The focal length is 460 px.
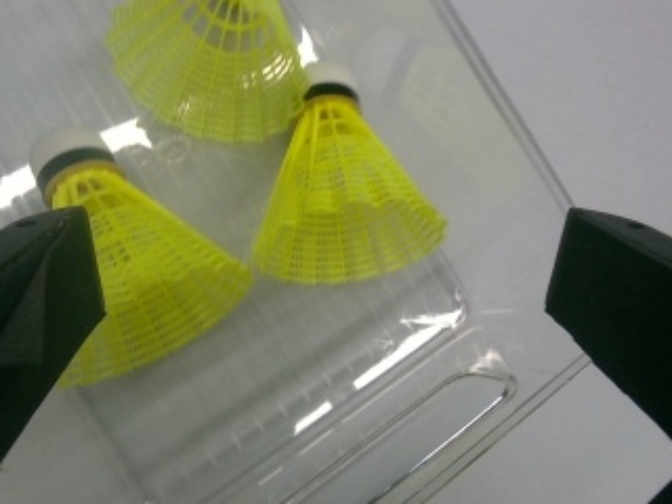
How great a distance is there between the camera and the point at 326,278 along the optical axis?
16.6cm

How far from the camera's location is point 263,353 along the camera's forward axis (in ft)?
0.582

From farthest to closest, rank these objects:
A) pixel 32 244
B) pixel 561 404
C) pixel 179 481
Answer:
pixel 561 404 > pixel 179 481 > pixel 32 244

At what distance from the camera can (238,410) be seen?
0.172m

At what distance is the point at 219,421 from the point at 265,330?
0.124ft

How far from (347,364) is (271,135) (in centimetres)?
9.9

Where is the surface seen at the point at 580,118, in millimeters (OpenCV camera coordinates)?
(122, -67, 236)

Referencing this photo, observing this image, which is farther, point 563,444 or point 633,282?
point 563,444

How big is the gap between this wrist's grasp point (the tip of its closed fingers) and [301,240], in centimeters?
4.5

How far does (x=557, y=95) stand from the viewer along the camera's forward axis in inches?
9.22

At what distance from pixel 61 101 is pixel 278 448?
0.516 ft

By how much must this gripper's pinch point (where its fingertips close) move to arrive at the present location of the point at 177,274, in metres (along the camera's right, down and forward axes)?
(-0.047, 0.011, 0.031)

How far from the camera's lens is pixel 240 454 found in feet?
0.558

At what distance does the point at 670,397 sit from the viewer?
74 mm

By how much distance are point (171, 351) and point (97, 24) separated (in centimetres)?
13.3

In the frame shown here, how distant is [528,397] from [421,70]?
0.512 feet

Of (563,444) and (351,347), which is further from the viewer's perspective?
(563,444)

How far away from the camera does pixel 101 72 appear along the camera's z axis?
0.173 metres

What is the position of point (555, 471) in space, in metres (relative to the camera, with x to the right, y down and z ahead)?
(0.096, 0.097, 0.207)

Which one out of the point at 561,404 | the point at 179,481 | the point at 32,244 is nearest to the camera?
the point at 32,244

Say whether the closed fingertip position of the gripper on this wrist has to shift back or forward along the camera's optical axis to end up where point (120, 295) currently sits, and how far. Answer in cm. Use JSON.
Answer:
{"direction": "forward", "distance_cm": 2.7}

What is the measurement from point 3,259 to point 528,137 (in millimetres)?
223

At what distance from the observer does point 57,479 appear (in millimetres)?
152

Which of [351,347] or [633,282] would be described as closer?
[633,282]

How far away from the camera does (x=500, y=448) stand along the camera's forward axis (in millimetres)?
201

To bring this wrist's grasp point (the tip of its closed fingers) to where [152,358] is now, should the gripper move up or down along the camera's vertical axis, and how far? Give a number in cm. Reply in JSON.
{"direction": "down", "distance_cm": 4.1}

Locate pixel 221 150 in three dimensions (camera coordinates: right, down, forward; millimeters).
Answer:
(-47, -41, 183)
